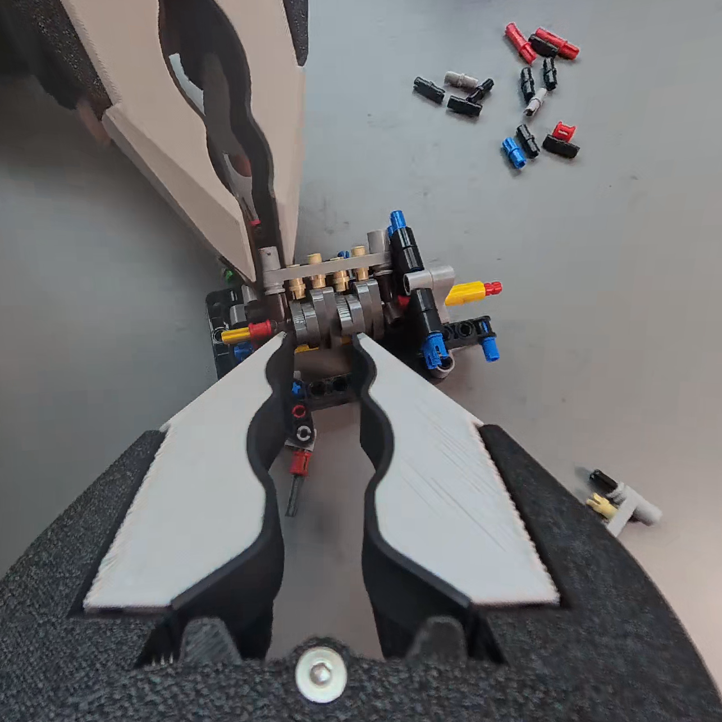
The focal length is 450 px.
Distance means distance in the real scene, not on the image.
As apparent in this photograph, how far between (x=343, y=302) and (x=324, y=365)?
0.027m

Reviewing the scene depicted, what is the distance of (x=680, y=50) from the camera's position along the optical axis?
248mm

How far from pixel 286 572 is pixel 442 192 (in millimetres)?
176

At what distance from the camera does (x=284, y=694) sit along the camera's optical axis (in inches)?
1.87

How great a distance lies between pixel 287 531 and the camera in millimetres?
162

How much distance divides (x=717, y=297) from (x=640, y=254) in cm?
3.4

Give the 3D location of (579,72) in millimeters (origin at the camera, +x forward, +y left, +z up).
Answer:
(241, -105, 142)

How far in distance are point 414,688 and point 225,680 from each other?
0.069ft

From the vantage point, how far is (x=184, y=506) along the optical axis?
7.3 cm

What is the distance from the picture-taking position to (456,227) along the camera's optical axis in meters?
0.209

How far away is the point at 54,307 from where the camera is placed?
0.615ft

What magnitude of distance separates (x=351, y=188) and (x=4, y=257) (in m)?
0.160

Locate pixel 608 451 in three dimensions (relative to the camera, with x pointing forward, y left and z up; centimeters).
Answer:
(17.9, -9.2, -3.5)

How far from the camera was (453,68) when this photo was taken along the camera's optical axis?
24.0 cm

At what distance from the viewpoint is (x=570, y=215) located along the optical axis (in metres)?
0.214

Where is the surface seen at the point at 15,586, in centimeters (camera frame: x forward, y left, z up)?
(5.9, 5.0, -3.2)

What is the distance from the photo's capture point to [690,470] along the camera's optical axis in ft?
0.583
